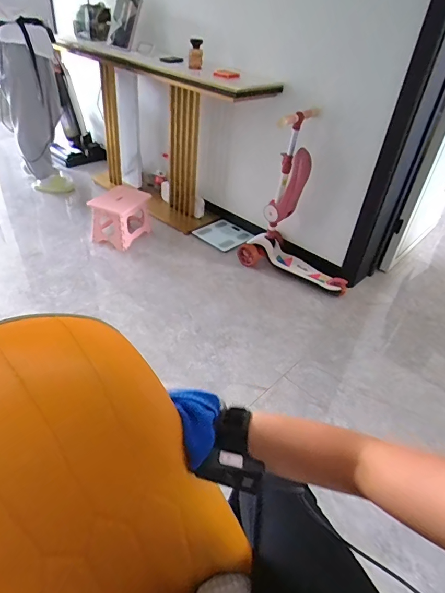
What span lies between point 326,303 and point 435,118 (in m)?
0.927

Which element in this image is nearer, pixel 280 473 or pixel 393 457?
pixel 393 457

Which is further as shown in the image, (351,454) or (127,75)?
(127,75)

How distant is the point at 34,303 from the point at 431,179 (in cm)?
226.6

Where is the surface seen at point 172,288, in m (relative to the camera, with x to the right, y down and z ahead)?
(-0.220, -0.033, 1.709)

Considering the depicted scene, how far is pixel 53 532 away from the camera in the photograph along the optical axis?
0.337 metres

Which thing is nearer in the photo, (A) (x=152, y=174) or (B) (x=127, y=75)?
(B) (x=127, y=75)

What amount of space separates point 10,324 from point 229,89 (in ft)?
6.100

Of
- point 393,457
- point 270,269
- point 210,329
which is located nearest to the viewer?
point 393,457

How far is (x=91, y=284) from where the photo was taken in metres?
1.698

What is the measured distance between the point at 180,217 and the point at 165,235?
0.959ft

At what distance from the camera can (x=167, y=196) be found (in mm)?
2451

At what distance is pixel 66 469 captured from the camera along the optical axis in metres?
0.321

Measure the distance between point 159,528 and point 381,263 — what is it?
1.958 meters

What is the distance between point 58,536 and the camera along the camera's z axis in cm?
34.5

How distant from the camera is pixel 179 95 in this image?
2006 mm

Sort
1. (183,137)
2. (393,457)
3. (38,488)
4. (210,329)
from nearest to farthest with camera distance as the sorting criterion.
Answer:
(38,488)
(393,457)
(210,329)
(183,137)

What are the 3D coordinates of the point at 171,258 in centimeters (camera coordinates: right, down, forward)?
(-26.7, -19.6, 200.9)

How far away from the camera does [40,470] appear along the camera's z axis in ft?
0.995

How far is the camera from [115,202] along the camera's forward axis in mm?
1948

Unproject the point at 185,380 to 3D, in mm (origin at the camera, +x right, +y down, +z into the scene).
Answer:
(-132, 296, 1371)

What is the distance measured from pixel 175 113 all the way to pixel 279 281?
109.4cm

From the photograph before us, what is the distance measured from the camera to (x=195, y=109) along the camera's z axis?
2.009 m
